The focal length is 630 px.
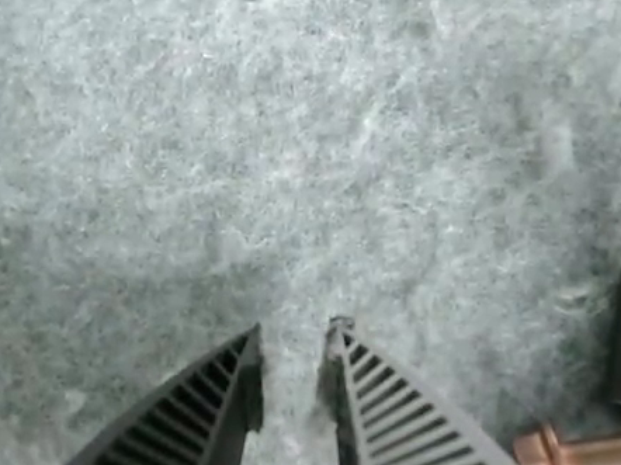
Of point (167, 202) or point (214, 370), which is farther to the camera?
point (167, 202)

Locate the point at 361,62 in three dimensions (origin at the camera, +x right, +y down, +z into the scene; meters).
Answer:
(0.014, -0.045, 0.170)

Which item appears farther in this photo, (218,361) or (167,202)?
(167,202)

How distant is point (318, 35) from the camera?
172mm

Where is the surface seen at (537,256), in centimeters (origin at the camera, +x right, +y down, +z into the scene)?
(5.5, 0.6, 15.7)

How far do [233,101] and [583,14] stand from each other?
9.5 cm

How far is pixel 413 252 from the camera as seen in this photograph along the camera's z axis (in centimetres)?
15.7

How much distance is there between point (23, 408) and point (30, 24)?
4.06 inches

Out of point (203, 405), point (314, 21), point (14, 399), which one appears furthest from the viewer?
point (314, 21)

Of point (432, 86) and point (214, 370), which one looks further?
point (432, 86)

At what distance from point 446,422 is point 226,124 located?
100 millimetres

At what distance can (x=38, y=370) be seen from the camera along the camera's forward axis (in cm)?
15.1

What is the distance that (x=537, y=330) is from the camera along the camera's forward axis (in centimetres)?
15.2

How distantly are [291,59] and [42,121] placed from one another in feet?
0.22

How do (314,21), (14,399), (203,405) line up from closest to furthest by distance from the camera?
(203,405)
(14,399)
(314,21)

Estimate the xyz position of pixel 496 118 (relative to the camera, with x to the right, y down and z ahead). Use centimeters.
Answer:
(4.8, -2.9, 16.6)

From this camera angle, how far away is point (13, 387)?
0.494 feet

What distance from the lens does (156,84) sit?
16.9 cm

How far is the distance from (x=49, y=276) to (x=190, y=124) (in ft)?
0.17

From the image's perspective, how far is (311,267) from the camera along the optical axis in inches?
6.17

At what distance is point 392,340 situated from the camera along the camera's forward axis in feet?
0.50

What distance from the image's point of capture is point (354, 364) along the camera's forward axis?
0.397 ft
